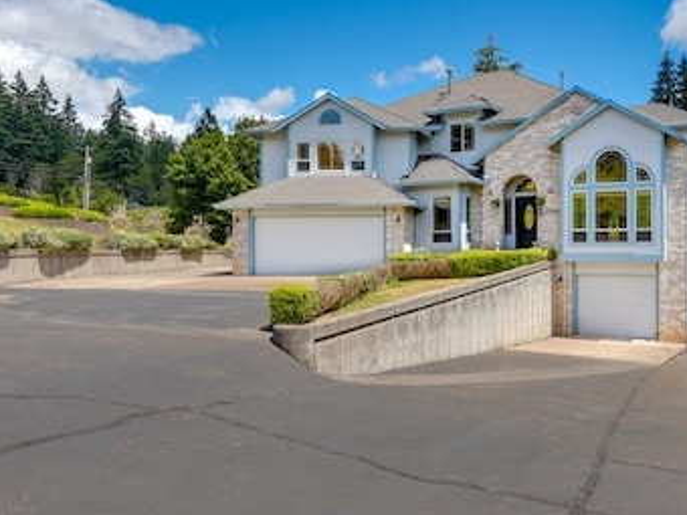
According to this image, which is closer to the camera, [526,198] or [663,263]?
[663,263]

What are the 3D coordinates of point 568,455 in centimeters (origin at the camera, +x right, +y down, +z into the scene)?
(227, 199, 589)

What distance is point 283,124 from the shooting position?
26157 millimetres

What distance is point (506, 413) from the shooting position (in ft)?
24.8

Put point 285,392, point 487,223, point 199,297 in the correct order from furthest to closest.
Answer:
point 487,223 > point 199,297 > point 285,392

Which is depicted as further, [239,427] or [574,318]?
[574,318]

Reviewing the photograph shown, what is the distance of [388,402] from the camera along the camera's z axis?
7.71 m

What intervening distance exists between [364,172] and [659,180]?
12.0m

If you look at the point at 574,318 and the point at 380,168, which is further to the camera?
the point at 380,168

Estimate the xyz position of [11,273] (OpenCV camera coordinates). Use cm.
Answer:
(-891, 38, 1863)

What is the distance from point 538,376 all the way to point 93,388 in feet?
23.5

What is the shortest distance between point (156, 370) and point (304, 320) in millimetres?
2453

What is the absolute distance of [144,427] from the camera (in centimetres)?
627

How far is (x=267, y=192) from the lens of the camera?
81.5 feet

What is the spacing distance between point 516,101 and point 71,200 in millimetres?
58783

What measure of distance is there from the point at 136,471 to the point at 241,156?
37.4m

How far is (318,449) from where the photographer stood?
19.1ft

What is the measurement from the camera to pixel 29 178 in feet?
273

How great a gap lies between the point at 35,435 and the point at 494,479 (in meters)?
4.03

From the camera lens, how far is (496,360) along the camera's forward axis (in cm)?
1284

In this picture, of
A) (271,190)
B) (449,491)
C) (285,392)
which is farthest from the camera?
(271,190)

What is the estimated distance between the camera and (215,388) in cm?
765

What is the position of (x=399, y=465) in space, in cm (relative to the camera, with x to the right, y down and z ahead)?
(52, 184, 547)
